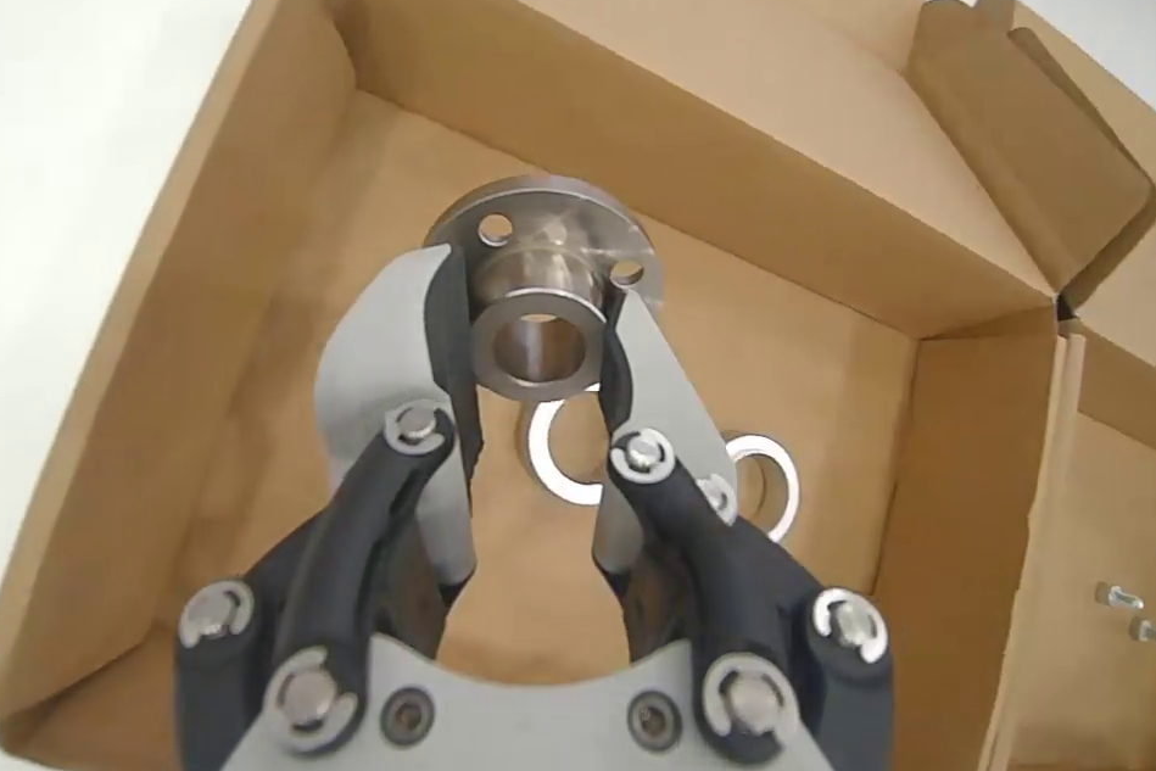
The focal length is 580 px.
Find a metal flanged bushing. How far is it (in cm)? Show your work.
Location: (547, 247)
Edge pixels: (516, 178), (590, 382)
Size in pixels = √((590 − 516)² + (382 − 178)²) = 217 px
True size ≈ 4.7 cm
Distance = focal length × true size ÷ size in pixels = 580 × 4.7 ÷ 217 = 12.6 cm
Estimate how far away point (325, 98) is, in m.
0.195
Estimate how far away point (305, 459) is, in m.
0.205
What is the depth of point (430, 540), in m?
0.090
